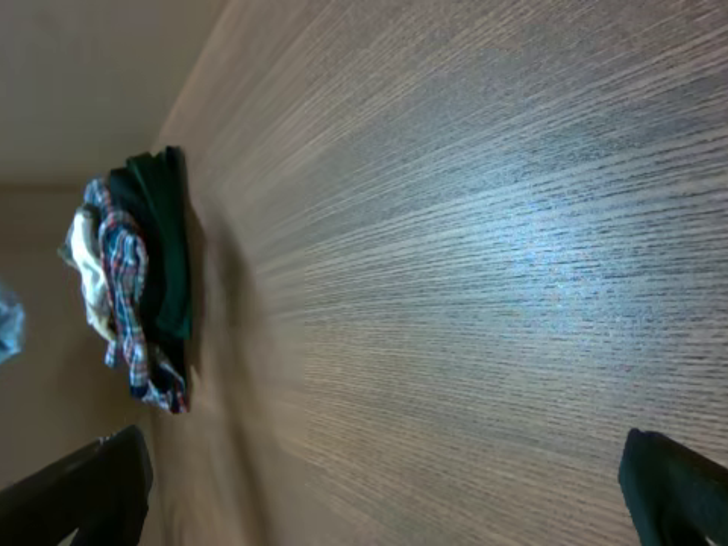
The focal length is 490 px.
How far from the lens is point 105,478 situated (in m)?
0.082

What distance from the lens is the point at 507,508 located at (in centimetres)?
19.7

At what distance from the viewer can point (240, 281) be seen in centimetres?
46.0

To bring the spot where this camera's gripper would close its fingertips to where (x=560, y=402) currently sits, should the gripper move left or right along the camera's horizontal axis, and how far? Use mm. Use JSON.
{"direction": "right", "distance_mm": 64}

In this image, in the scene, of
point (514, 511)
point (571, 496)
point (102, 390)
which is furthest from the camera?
point (102, 390)

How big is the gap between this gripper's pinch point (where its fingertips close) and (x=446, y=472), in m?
0.149

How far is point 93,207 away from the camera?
59.8cm

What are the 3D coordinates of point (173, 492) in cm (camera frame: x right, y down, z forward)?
(-30.8, 35.7, 82.0)

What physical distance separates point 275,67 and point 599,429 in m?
0.316

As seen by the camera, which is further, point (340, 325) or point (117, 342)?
point (117, 342)

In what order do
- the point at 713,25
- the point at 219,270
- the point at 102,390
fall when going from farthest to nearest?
the point at 102,390, the point at 219,270, the point at 713,25

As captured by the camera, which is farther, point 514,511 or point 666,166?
point 514,511

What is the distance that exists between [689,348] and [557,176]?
0.069 metres

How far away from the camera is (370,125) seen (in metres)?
0.259

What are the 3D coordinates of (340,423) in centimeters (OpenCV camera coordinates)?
(-1.4, 9.6, 31.5)

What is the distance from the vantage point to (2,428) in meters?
0.910

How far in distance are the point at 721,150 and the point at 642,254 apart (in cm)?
3.5

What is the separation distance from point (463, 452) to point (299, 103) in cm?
23.9

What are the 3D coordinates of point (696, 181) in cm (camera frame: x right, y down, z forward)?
(9.1, -2.5, 12.8)

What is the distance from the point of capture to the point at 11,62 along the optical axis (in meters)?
0.502

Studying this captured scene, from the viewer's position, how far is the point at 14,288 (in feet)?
3.016

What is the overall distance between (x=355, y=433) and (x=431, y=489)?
0.071 metres

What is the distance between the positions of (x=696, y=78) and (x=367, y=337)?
0.646 feet

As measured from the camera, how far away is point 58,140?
2.299 feet

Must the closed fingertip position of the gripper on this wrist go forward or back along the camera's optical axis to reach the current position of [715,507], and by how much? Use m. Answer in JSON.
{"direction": "back", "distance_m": 0.028}

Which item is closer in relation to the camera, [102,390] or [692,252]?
[692,252]

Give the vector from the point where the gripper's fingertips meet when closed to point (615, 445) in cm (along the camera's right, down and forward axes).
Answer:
(7.5, 2.1, 5.9)
